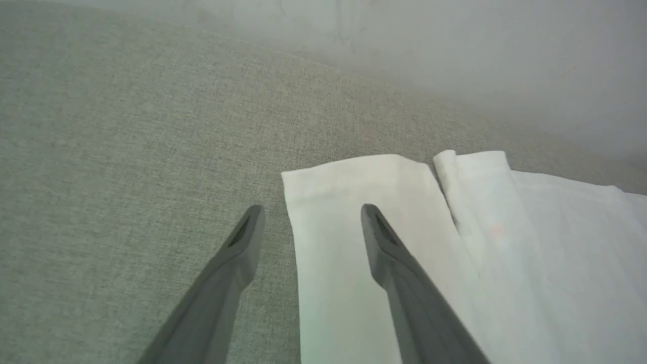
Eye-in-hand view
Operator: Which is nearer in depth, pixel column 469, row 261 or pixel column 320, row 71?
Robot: pixel column 469, row 261
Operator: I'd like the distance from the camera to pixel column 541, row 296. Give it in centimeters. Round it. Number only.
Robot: 17
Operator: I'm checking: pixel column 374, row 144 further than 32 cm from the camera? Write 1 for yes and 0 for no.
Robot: 0
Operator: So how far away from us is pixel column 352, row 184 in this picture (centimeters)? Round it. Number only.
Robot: 17
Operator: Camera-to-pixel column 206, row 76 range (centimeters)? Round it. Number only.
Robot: 19
